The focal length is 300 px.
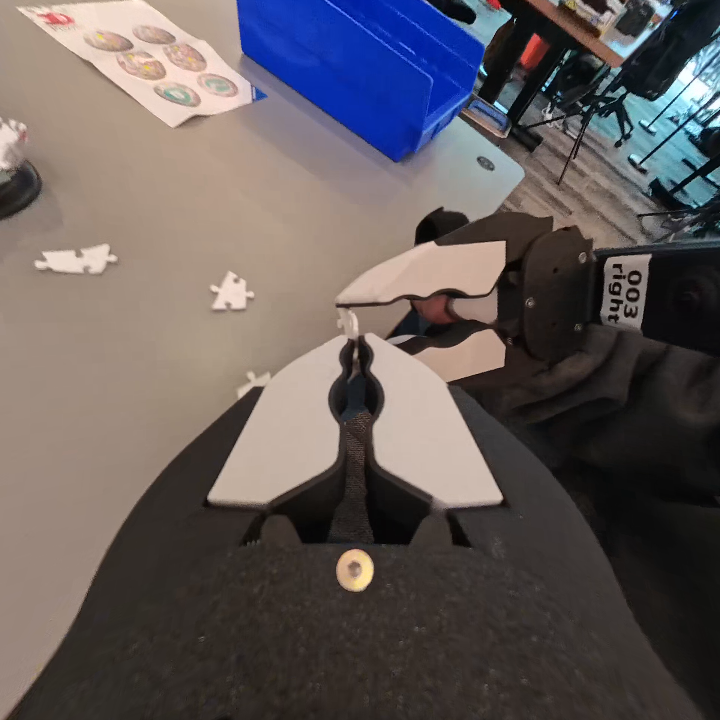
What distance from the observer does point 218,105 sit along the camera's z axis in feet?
1.173

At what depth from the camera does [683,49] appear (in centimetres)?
229.5

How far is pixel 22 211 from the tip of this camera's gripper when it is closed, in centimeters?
29.5

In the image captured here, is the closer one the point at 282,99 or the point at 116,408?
the point at 116,408

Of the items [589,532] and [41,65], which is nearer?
[589,532]

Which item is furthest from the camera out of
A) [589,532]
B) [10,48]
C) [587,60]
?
[587,60]

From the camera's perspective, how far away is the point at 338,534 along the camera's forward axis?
23.7cm

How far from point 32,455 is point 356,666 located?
0.774 feet

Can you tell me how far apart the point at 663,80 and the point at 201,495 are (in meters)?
4.151

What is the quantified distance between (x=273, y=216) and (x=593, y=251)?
277 mm

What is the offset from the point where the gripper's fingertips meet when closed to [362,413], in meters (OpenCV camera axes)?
(0.004, 0.055, 0.111)

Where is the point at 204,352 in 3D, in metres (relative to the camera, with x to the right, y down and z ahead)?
(-0.120, -0.006, 0.232)

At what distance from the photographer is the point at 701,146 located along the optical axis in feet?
11.142

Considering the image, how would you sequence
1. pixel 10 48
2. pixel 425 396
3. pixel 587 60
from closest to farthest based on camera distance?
pixel 425 396
pixel 10 48
pixel 587 60

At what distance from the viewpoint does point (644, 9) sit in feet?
3.983

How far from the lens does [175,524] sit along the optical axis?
59 millimetres

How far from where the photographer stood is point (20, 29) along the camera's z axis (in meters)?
0.310

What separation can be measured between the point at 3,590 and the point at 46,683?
190 mm

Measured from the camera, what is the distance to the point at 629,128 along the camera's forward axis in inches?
118.17

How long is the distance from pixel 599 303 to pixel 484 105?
167.7 cm

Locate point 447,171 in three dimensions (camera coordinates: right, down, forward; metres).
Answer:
(0.132, -0.284, 0.456)

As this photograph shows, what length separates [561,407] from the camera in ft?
0.835

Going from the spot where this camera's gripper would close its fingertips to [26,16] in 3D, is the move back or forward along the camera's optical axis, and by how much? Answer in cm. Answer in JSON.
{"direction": "forward", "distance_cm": 17.7}

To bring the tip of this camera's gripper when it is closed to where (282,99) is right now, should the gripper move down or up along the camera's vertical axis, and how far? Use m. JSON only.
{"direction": "up", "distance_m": 0.337}

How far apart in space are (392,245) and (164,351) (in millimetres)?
257

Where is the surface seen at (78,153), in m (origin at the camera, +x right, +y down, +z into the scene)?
(-0.253, -0.185, 0.271)

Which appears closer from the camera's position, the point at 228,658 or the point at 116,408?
the point at 228,658
